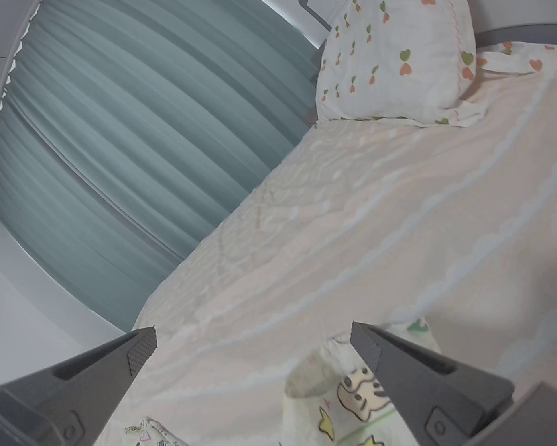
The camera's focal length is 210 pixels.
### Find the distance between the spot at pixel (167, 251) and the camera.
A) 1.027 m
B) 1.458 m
B) 1.458 m

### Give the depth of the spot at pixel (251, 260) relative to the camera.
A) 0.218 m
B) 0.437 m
B) 0.437 m

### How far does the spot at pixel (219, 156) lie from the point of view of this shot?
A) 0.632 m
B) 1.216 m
B) 1.216 m

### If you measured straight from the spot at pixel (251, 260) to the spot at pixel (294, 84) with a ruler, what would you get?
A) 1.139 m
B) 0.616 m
A) 1.139 m

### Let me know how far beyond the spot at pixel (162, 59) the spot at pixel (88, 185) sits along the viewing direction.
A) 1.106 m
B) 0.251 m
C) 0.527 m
B) 0.251 m

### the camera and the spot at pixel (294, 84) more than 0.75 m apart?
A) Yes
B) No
A) Yes

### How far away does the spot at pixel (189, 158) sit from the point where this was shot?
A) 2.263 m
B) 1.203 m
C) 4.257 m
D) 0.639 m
B) 1.203 m

